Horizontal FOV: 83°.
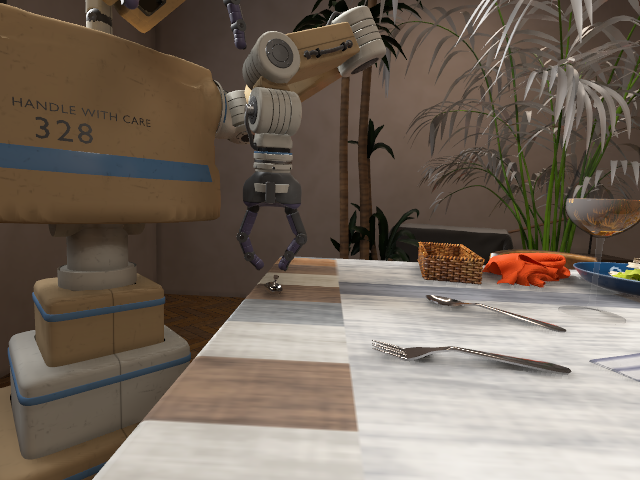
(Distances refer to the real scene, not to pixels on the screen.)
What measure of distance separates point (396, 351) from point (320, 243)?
110.14 inches

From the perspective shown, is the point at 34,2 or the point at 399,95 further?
the point at 399,95

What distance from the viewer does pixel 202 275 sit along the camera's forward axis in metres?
3.19

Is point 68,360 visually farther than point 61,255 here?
No

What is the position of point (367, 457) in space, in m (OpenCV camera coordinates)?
(0.027, 0.122, 0.204)

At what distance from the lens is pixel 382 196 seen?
3081 millimetres

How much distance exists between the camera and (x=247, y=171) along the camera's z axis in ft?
10.11

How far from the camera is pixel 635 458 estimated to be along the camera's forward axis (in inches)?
8.39

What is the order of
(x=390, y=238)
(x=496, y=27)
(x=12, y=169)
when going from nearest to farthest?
(x=12, y=169) → (x=390, y=238) → (x=496, y=27)

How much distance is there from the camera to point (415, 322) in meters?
0.44

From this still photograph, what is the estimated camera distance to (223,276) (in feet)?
10.45

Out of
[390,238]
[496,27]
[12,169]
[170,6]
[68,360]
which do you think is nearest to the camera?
[12,169]

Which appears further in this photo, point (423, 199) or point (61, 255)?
point (423, 199)

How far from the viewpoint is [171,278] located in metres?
3.20

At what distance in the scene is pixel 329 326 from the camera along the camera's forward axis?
0.41m

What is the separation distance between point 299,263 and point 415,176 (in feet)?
8.11

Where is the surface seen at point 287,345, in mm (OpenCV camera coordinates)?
(-32, 103, 355)

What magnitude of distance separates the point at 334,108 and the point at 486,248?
169.4cm

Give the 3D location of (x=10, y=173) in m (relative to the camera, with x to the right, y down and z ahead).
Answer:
(-0.430, -0.092, 0.505)

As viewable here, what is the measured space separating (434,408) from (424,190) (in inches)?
117.02

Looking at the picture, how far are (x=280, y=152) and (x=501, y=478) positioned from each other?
460 millimetres

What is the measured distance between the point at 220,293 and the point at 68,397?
8.855ft

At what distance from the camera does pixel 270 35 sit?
51.1 centimetres
